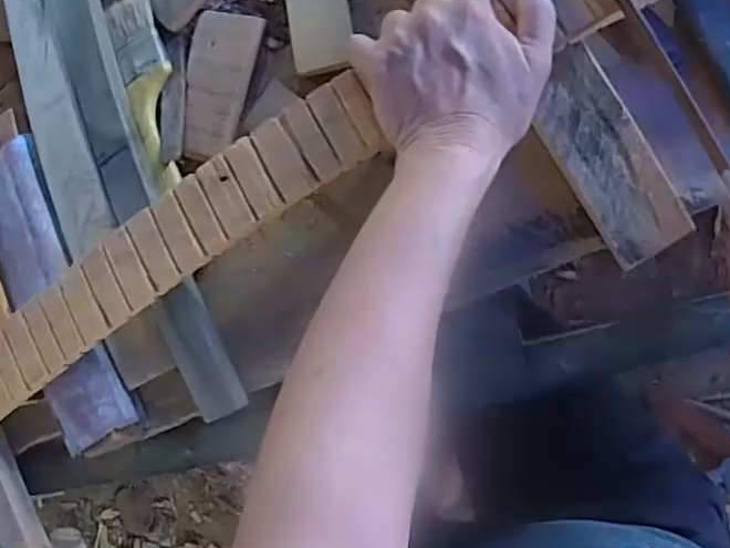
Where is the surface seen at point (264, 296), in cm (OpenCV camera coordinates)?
(-6.8, 1.5, 45.2)

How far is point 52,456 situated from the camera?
503 mm

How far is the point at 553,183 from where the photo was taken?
0.412 meters

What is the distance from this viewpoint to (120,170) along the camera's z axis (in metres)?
0.439

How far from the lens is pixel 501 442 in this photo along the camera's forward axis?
479 millimetres

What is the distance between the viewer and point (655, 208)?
1.229 feet

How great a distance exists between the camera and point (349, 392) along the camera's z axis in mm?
273

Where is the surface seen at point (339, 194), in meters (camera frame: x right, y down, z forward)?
(-0.017, -0.051, 0.441)

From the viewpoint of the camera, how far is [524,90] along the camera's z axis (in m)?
0.346

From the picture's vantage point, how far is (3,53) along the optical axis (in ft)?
1.683

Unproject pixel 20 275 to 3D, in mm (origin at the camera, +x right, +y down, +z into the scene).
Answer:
(-254, 0, 450)

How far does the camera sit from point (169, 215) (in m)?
0.400

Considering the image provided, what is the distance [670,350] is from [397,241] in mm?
214
